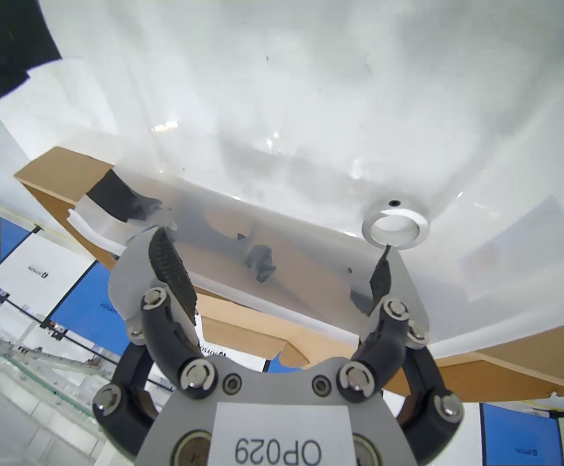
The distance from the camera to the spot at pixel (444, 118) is 0.115 metres.
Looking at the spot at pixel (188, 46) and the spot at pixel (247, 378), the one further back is the spot at pixel (188, 46).
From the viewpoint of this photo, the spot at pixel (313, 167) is 0.168 metres away.
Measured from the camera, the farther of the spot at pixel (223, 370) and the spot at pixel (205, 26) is the spot at pixel (205, 26).
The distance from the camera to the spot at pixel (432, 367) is 0.074 metres.
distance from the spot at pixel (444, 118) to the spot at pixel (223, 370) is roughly 0.166 metres
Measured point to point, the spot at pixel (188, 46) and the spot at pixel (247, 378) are 0.187 metres apart.
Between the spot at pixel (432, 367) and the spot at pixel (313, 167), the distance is 0.143 metres.
